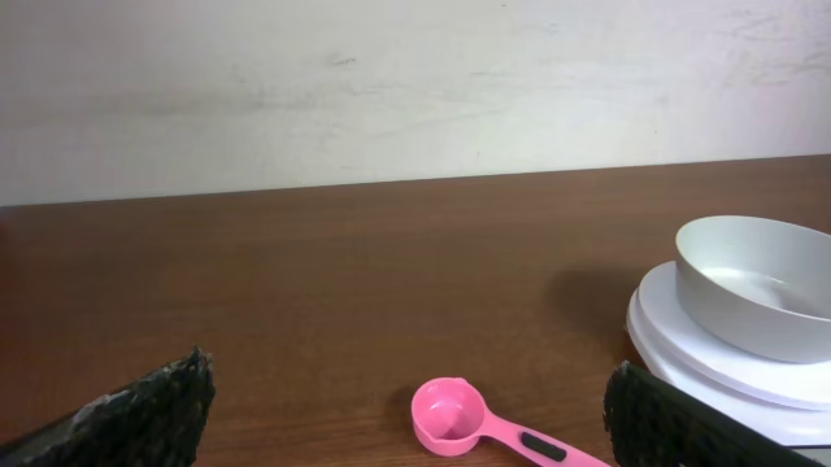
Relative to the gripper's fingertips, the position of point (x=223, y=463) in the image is lower.
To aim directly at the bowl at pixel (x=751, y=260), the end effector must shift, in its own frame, down.
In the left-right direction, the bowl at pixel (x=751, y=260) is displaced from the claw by 10.3 inches right.
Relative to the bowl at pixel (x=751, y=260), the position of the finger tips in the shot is lower.
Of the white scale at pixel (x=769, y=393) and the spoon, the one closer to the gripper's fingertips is the spoon.
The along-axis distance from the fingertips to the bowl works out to 8.4 inches.
